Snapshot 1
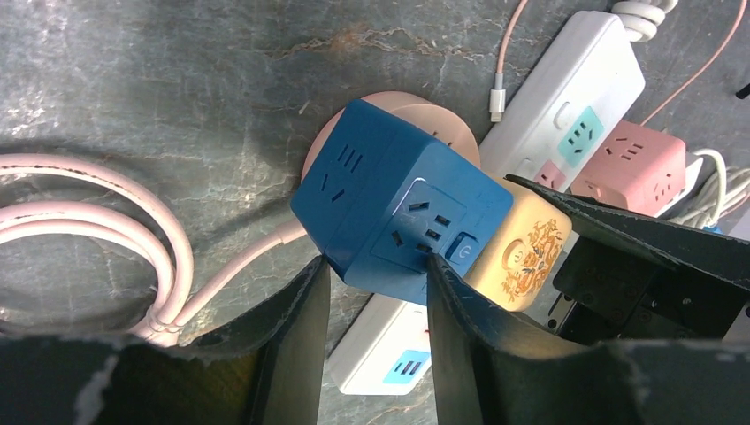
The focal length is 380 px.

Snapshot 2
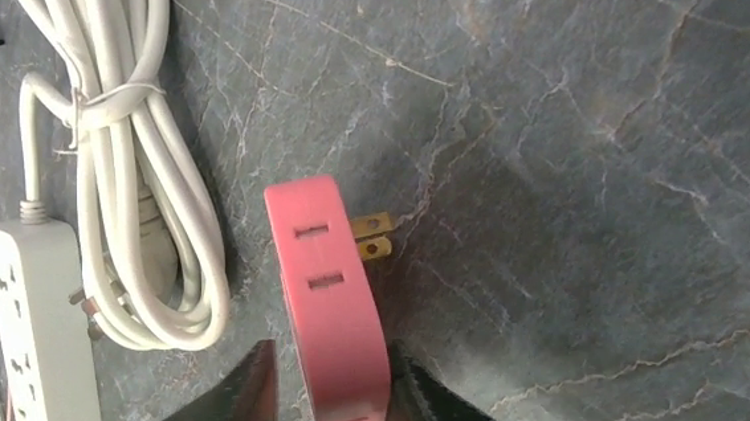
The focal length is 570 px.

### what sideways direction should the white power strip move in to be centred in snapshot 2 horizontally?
Right

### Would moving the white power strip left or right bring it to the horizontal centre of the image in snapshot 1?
Left

